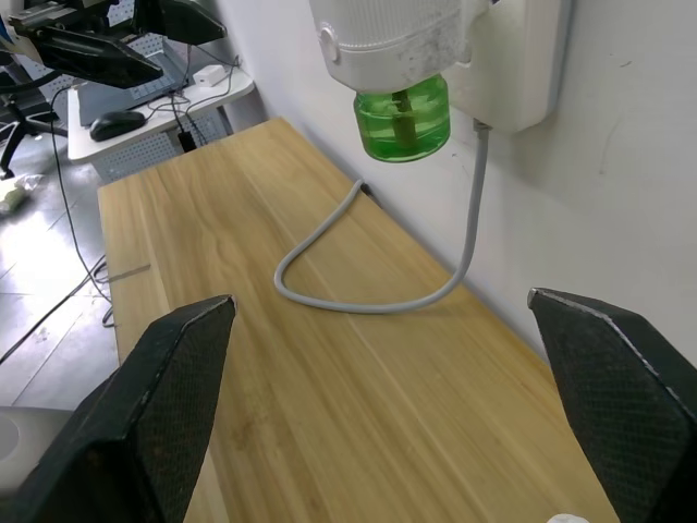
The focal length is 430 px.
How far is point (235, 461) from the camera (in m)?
0.292
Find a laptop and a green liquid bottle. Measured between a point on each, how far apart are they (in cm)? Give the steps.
Laptop: pixel (132, 98), depth ≈ 91.5 cm
Green liquid bottle: pixel (405, 124), depth ≈ 19.3 cm
Offset in the image plane ≈ 58.5 cm
Depth offset = 91.5 − 19.3 = 72.2 cm
Total distance = √(offset in the image plane² + depth offset²) = √(58.5² + 72.2²) = 92.9 cm
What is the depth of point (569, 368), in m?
0.087
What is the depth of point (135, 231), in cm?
51.8
